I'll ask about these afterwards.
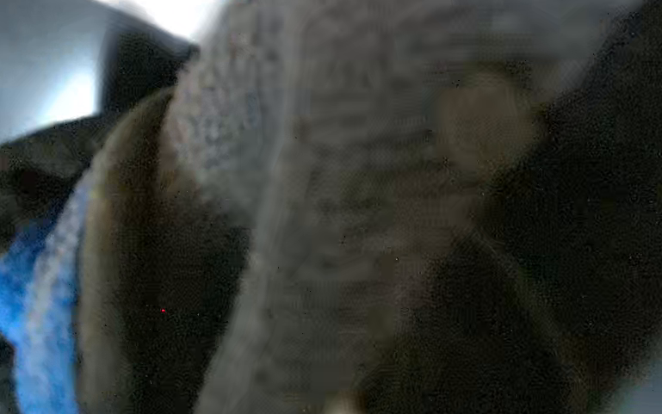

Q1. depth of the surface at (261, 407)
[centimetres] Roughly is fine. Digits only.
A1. 6

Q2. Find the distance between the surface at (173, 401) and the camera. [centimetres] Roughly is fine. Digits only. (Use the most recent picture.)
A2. 7

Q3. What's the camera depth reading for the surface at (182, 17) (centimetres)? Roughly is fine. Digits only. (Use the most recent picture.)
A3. 8

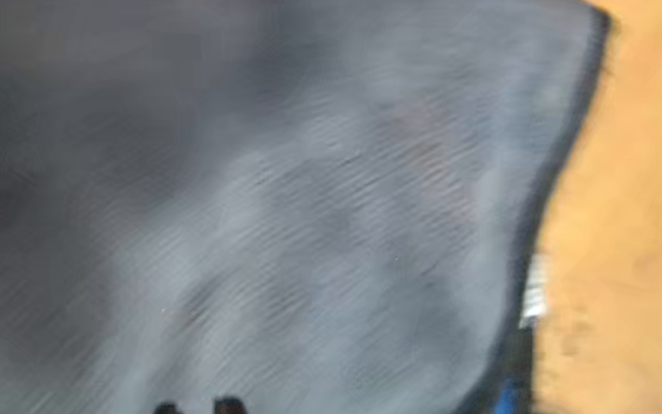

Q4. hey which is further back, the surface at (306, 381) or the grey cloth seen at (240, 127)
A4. surface at (306, 381)

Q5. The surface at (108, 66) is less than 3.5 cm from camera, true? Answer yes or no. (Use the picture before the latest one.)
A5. No

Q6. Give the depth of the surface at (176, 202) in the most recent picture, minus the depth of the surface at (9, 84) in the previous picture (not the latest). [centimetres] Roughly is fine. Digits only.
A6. 5

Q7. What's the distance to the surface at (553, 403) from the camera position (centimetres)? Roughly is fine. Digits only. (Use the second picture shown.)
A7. 23

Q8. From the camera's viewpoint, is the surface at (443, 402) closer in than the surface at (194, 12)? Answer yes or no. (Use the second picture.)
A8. No

